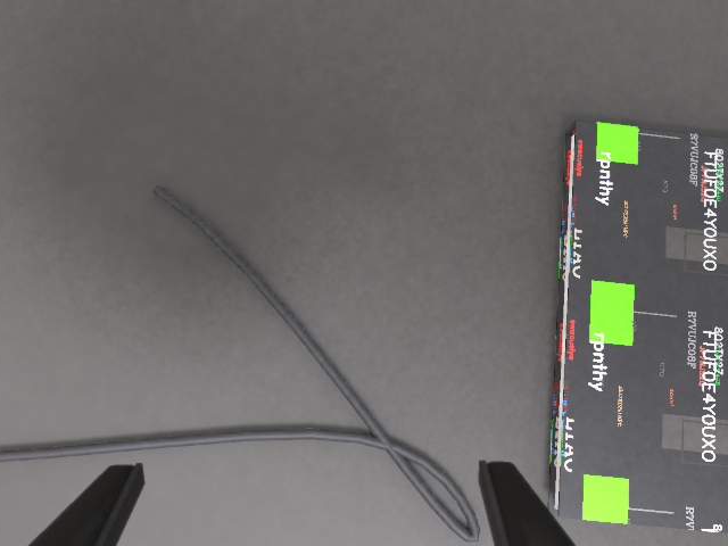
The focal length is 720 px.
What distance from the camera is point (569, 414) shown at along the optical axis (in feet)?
0.762

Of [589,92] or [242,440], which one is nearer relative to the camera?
[242,440]

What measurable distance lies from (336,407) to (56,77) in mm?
152

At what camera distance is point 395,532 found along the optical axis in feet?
0.766

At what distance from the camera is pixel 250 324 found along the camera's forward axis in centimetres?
24.3

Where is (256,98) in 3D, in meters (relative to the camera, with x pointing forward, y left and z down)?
(0.258, 0.038, -0.062)

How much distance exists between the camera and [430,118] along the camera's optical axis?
0.854ft

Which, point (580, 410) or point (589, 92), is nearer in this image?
point (580, 410)

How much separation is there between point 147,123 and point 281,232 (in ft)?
0.202

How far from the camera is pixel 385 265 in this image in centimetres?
24.9

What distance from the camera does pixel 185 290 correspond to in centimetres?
24.4

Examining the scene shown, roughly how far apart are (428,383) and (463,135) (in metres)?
0.090

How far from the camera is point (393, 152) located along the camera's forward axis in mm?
257

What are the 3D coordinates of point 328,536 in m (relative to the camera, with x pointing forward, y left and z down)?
(0.232, 0.012, 0.085)

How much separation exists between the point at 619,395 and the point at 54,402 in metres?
0.184

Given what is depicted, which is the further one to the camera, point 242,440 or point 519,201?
point 519,201

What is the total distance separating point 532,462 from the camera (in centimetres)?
24.0
